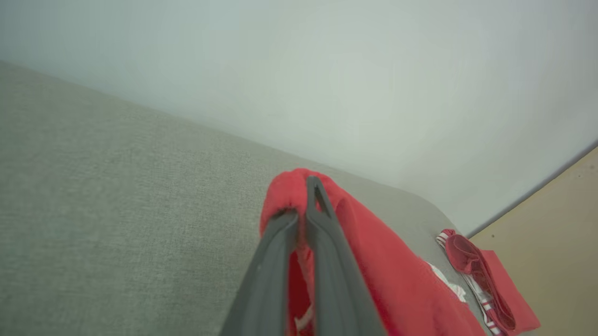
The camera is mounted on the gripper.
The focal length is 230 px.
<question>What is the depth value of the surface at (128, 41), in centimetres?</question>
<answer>34.7 cm</answer>
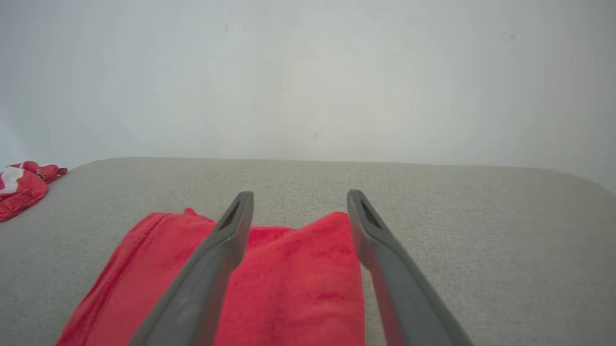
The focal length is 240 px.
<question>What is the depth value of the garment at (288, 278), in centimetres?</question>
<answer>18.2 cm</answer>
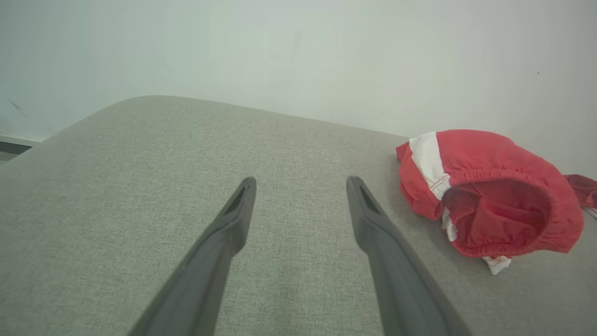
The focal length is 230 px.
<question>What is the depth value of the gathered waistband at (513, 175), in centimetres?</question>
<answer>17.8 cm</answer>
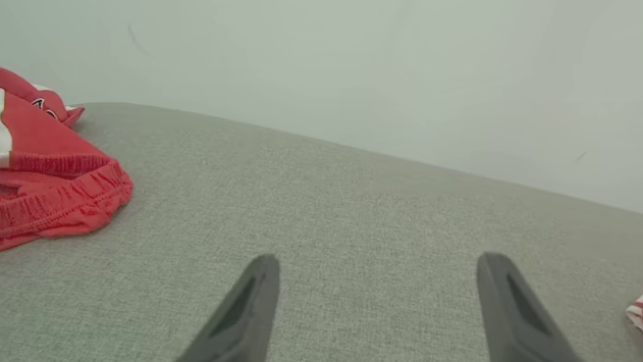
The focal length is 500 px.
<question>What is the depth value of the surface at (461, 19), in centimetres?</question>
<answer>59.8 cm</answer>
